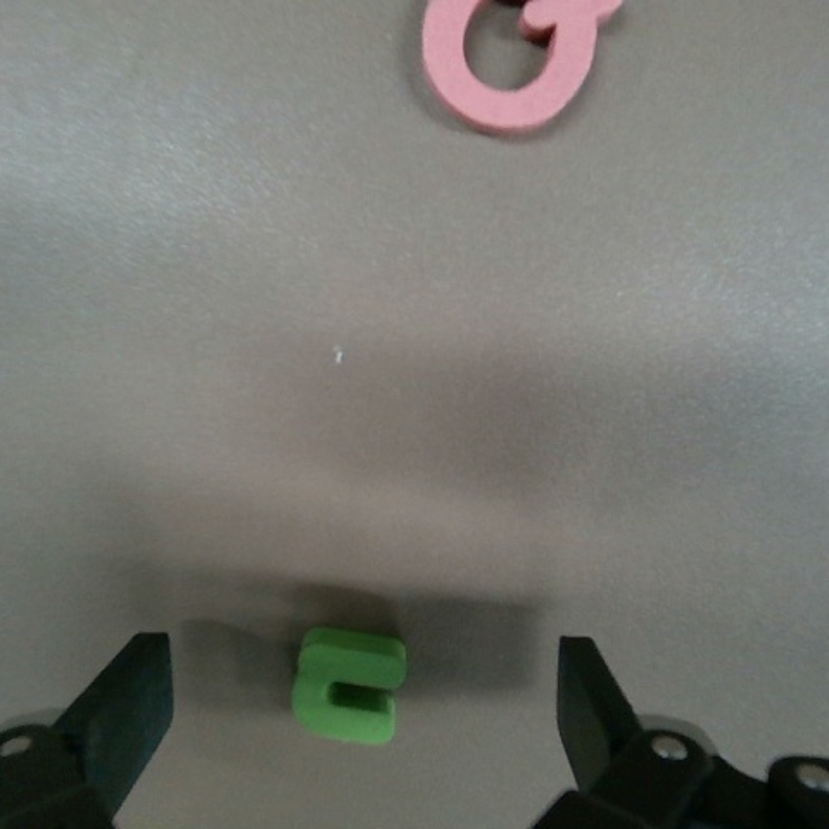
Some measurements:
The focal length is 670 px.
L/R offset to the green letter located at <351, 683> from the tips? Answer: 0.2 centimetres left
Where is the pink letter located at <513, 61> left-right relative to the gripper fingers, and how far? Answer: 3.2 centimetres right
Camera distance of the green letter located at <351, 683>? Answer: 15.0 centimetres
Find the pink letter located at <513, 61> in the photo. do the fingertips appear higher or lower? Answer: lower
